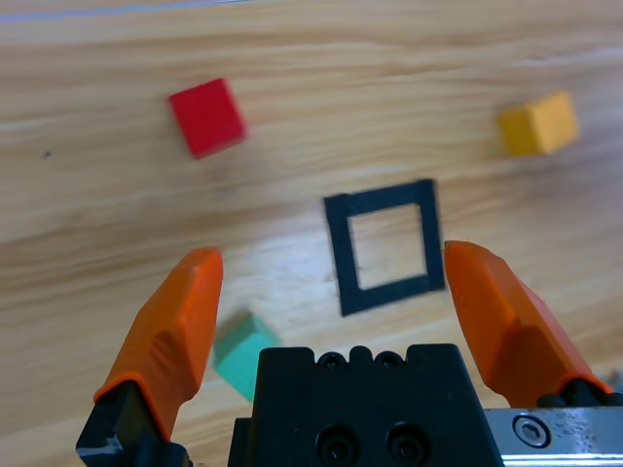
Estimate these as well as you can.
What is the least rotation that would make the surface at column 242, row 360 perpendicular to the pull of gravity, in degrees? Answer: approximately 3 deg
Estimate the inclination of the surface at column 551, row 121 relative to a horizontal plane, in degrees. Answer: approximately 0 deg
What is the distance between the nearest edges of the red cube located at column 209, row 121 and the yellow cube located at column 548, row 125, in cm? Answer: approximately 22.1 centimetres
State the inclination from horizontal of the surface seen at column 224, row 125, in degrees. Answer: approximately 0 deg
